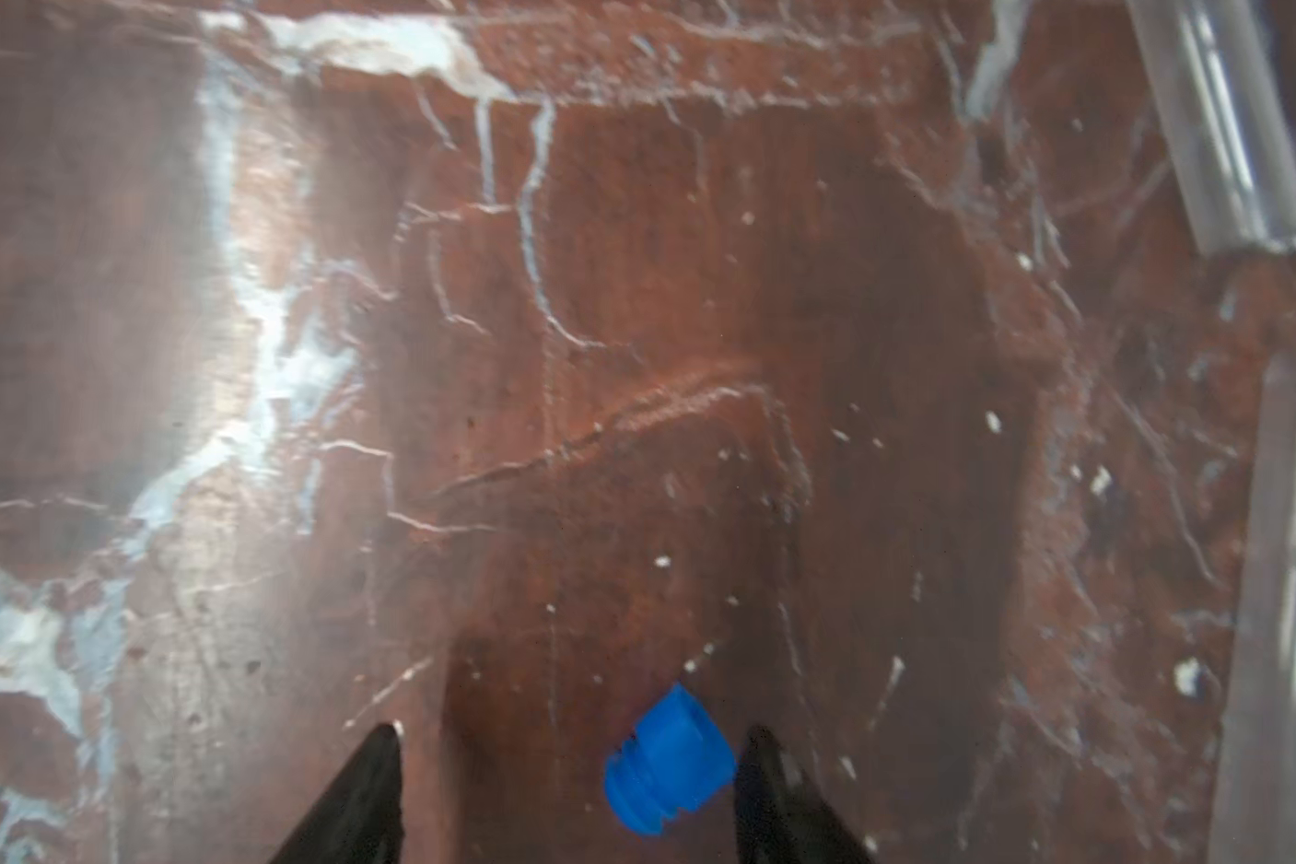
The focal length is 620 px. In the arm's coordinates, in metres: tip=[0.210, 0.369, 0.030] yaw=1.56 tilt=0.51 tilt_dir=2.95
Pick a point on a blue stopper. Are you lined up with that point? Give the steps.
Blue stopper: at (673, 764)
Where the gripper would land: (557, 696)
Error right in the picture ~ 0.019 m
Error up in the picture ~ -0.008 m
Picture right, in the arm's axes = (cos(yaw), sin(yaw)) = (cos(1.56), sin(1.56)) = (0.011, 1.000)
Picture up, in the arm's axes = (-sin(yaw), cos(yaw)) = (-1.000, 0.011)
Move = error right * picture right + error up * picture up = 0.019 * (0.011, 1.000) + (-0.008) * (-1.000, 0.011) = (0.008, 0.019) m
Goal = tip + move = (0.210, 0.369) + (0.008, 0.019) = (0.218, 0.388) m
Length of the move = sqrt(0.008**2 + 0.019**2) = 0.021 m
Lined up (within 0.02 m)? 0.021 >= 0.02, so no
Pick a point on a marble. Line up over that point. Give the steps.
Marble: at (459, 288)
Where the gripper would land: (557, 696)
Error right in the picture ~ -0.019 m
Error up in the picture ~ 0.070 m
Picture right, in the arm's axes = (cos(yaw), sin(yaw)) = (cos(1.56), sin(1.56)) = (0.011, 1.000)
Picture up, in the arm's axes = (-sin(yaw), cos(yaw)) = (-1.000, 0.011)
Move = error right * picture right + error up * picture up = -0.019 * (0.011, 1.000) + 0.070 * (-1.000, 0.011) = (-0.070, -0.018) m
Goal = tip + move = (0.210, 0.369) + (-0.070, -0.018) = (0.140, 0.351) m
Length of the move = sqrt((-0.070)**2 + (-0.018)**2) = 0.072 m
Lined up before the move (within 0.02 m)? 0.072 >= 0.02, so no
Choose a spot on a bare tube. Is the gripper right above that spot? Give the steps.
Bare tube: at (1226, 134)
Where the gripper would land: (557, 696)
Error right in the picture ~ 0.126 m
Error up in the picture ~ 0.099 m
Picture right, in the arm's axes = (cos(yaw), sin(yaw)) = (cos(1.56), sin(1.56)) = (0.011, 1.000)
Picture up, in the arm's axes = (-sin(yaw), cos(yaw)) = (-1.000, 0.011)
Move = error right * picture right + error up * picture up = 0.126 * (0.011, 1.000) + 0.099 * (-1.000, 0.011) = (-0.098, 0.127) m
Goal = tip + move = (0.210, 0.369) + (-0.098, 0.127) = (0.112, 0.496) m
Length of the move = sqrt((-0.098)**2 + 0.127**2) = 0.160 m
Lined up (within 0.02 m)? 0.160 >= 0.02, so no
